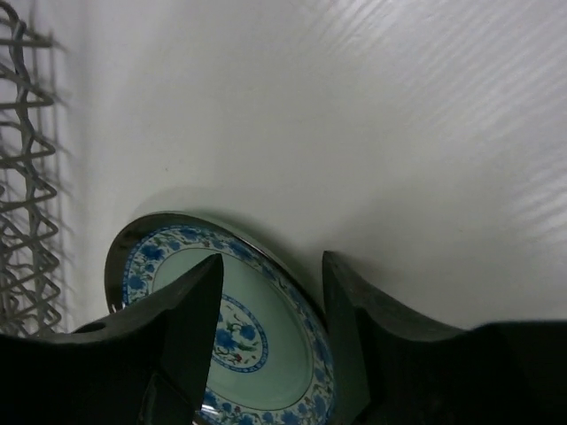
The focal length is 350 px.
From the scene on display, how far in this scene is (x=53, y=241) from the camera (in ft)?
0.801

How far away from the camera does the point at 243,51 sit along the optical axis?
0.132m

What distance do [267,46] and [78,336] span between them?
0.359ft

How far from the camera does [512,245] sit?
0.115m

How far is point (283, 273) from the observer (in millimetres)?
141

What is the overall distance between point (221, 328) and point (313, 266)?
6.2 centimetres

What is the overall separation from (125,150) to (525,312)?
0.618 ft

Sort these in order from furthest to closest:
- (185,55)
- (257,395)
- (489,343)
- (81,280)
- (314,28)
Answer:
(81,280), (257,395), (185,55), (314,28), (489,343)

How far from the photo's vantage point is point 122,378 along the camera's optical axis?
0.190 feet

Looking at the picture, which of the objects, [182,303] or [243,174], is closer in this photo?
[182,303]

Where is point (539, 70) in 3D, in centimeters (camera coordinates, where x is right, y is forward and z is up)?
(7.0, 9.6, 4.0)

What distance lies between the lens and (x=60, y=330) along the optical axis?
0.294m

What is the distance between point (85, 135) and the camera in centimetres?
18.9

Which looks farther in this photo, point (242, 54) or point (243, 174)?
point (243, 174)

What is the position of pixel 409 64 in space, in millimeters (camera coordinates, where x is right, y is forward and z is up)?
(39, 109, 47)

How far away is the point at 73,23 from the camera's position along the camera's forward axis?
0.535 ft

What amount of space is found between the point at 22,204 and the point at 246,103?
0.190 meters
